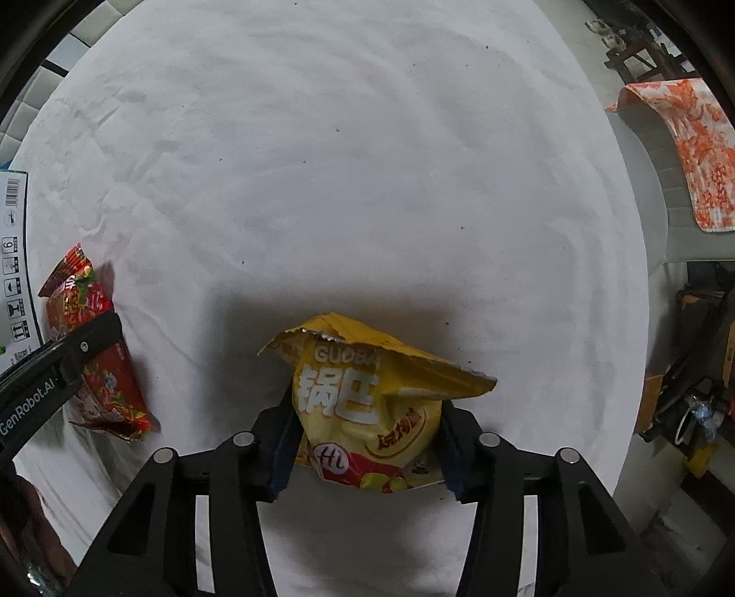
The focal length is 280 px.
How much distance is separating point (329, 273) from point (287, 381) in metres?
0.049

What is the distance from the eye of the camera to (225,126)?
9.6cm

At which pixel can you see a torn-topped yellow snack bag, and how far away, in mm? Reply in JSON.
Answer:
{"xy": [368, 395], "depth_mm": 81}

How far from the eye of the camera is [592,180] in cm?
9.6

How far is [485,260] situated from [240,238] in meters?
0.100

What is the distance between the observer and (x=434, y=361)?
7.8 cm

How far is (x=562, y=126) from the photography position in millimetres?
91

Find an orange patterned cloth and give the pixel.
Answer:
(689, 156)

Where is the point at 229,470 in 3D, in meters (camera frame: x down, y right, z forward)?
(0.043, -0.037, 0.062)

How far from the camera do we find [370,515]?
5.12 inches

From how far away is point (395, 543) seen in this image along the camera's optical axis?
0.136 metres

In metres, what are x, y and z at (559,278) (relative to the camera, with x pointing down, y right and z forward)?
(-0.015, 0.088, 0.105)

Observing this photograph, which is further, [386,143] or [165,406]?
[165,406]

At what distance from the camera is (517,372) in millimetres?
113

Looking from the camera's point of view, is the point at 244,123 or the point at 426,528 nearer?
the point at 244,123

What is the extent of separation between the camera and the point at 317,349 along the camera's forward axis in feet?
0.293

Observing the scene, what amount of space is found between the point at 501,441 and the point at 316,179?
0.114 meters

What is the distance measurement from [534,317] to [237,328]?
0.128 m
